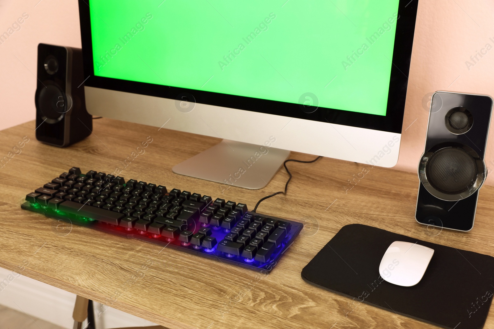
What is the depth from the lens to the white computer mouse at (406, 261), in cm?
56.1
